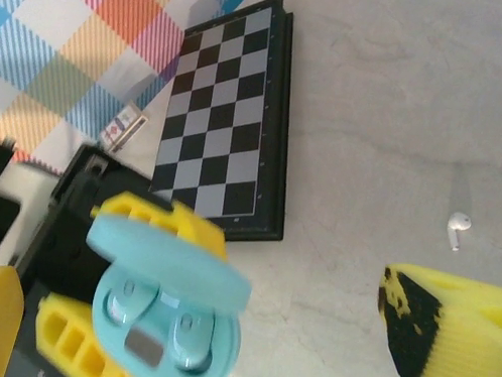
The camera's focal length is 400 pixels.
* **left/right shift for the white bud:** Right 23.3 centimeters
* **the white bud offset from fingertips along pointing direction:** 21.2 centimeters
